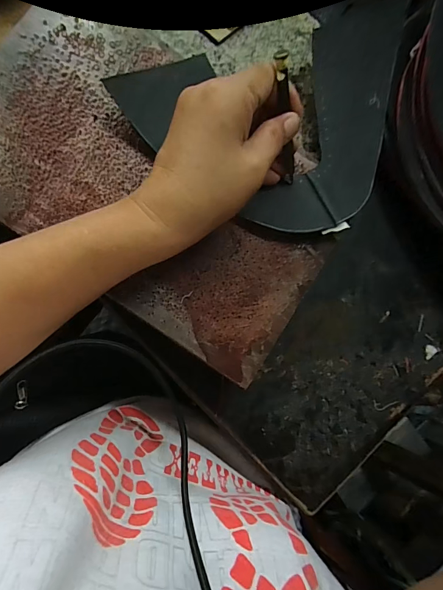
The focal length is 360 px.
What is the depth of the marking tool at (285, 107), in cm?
24.0
